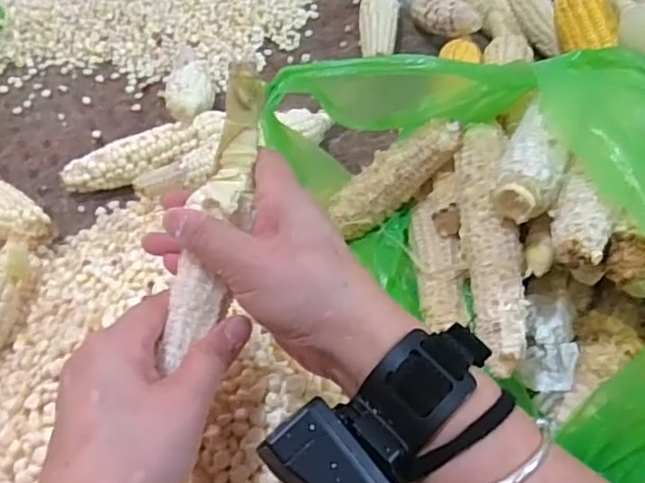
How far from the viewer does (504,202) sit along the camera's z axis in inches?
13.62

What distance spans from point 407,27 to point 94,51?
0.397 metres

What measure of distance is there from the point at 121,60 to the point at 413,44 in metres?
0.363

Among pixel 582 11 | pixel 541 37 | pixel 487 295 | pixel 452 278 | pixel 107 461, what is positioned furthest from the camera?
pixel 541 37

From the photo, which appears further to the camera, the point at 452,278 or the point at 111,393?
the point at 452,278

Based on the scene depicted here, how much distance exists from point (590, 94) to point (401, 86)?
12.8 centimetres

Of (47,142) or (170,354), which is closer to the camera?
(170,354)

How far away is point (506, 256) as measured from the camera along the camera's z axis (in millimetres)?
354

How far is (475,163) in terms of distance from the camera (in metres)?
0.395

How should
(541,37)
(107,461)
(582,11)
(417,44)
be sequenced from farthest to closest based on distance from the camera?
(417,44) > (541,37) > (582,11) > (107,461)

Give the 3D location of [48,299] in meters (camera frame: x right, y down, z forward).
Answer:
(-0.212, 0.045, 0.485)

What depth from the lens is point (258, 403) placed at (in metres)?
0.348

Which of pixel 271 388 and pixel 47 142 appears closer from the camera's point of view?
pixel 271 388

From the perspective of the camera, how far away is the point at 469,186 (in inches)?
15.30

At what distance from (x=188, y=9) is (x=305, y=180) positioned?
463 mm

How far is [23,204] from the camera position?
53.7 centimetres

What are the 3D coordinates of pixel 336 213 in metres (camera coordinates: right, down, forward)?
(0.011, -0.020, 0.462)

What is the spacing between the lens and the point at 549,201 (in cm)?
34.9

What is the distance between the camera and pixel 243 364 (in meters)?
0.364

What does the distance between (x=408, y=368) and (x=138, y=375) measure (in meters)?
0.119

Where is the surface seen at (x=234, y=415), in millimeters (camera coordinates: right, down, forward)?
(-49, 96, 347)

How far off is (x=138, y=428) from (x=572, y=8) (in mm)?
587

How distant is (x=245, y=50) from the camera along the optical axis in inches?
30.56
